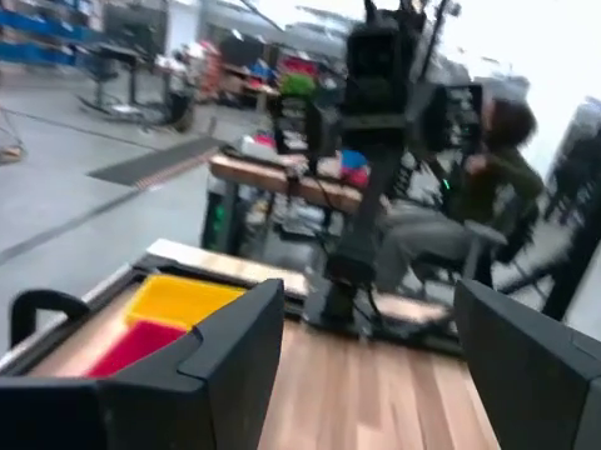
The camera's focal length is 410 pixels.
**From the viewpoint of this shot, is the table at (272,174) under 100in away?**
Yep

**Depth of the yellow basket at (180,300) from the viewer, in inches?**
25.4in

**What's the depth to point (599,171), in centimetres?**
59.7cm

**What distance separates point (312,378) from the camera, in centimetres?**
60.7cm

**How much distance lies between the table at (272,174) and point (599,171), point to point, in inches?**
52.0in

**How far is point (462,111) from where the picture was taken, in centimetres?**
36.6cm

